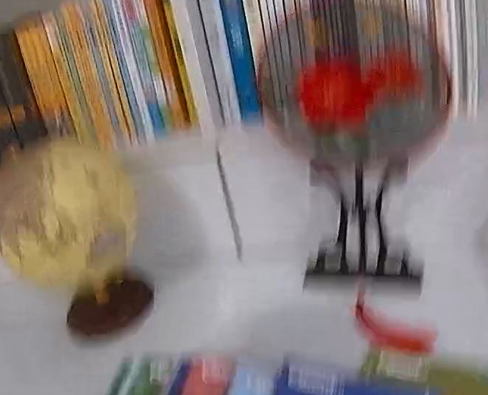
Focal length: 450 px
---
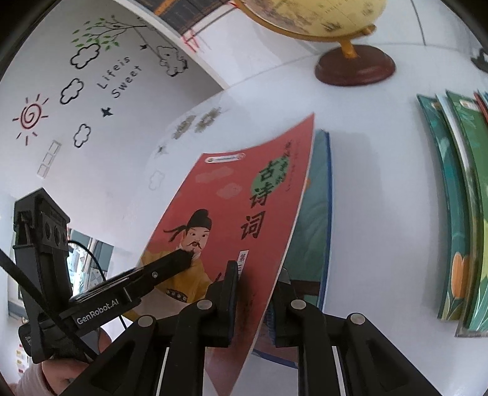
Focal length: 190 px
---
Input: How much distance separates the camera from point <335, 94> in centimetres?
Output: Approximately 21.5 centimetres.
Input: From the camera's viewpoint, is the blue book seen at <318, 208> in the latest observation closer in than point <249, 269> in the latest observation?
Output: nope
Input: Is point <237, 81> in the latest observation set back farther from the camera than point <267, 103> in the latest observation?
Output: yep
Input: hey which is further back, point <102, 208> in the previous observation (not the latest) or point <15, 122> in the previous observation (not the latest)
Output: My answer is point <15, 122> in the previous observation (not the latest).
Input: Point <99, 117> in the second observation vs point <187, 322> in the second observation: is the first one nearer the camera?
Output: nope
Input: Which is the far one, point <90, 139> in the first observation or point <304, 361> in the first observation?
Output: I think point <90, 139> in the first observation.
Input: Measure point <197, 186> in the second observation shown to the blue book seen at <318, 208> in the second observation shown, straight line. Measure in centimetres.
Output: Straight line: 13.9 centimetres.
